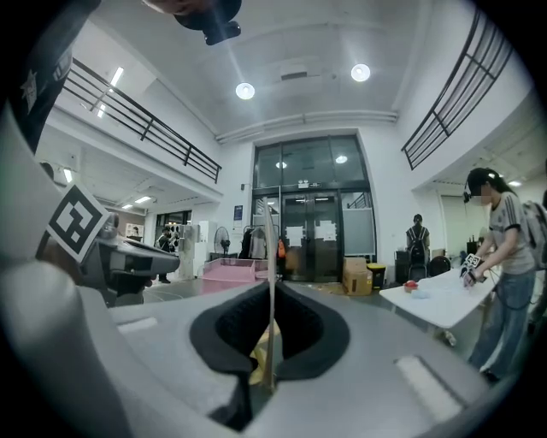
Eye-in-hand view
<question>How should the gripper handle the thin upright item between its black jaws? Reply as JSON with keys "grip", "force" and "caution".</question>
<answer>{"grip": "close both jaws evenly on its flat sides", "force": "light, increase only if it slips", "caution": "it looks thin, so avoid bending or twisting it"}</answer>
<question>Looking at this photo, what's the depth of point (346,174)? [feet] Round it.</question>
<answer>I'd say 11 feet.</answer>
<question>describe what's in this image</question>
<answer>A fisheye view from a gripper with black jaws around a thin upright item, in a white high-ceilinged room with railed balconies, glass doors, a pink container, boxes, and a person in a cap working at a white table on the right.</answer>
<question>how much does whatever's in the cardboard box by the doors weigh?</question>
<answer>Can't tell from a photo.</answer>
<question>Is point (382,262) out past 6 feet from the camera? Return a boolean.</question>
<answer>True</answer>
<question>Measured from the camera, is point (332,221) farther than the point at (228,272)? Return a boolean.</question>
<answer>True</answer>
